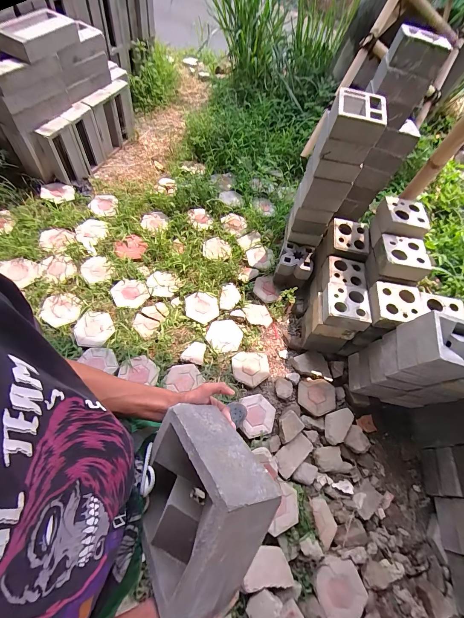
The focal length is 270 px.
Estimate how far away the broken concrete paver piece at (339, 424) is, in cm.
139.3
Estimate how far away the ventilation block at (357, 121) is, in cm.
113.5
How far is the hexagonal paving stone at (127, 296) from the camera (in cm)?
161.4
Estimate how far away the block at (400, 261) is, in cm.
128.5
